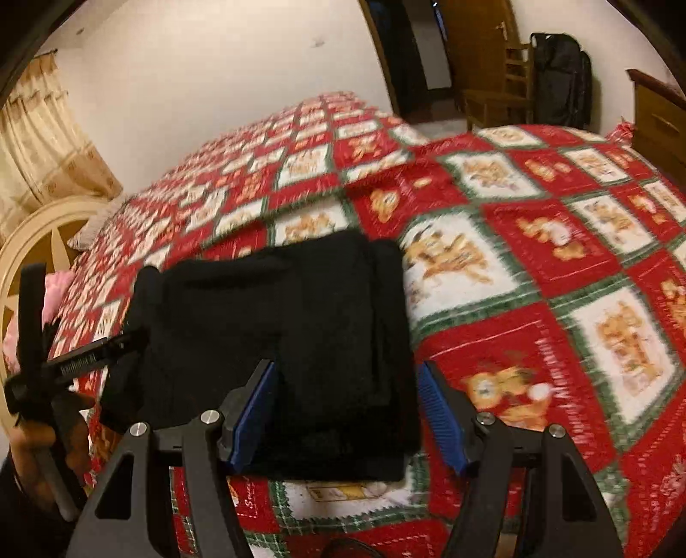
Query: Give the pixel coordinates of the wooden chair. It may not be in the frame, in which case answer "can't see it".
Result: column 501, row 98
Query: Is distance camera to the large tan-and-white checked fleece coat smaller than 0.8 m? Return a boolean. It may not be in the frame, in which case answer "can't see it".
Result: can't see it
